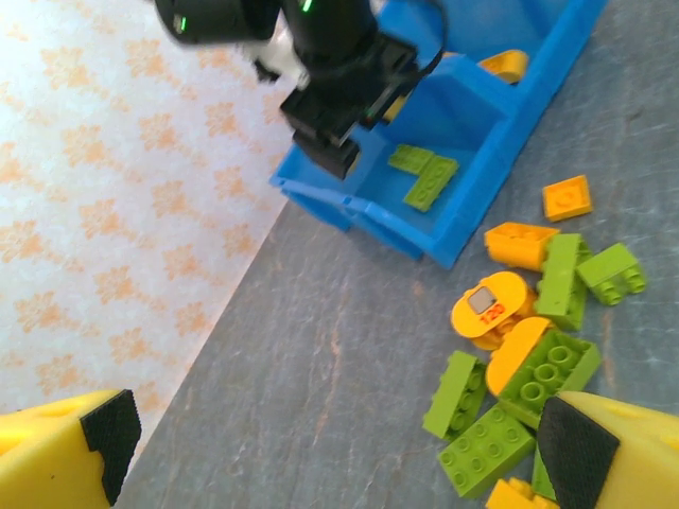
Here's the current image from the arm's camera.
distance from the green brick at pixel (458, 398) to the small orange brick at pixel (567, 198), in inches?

about 7.3 in

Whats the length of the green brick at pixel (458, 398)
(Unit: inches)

about 2.4 in

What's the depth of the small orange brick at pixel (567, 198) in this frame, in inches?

about 13.3 in

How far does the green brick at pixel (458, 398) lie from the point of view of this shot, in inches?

about 11.8 in

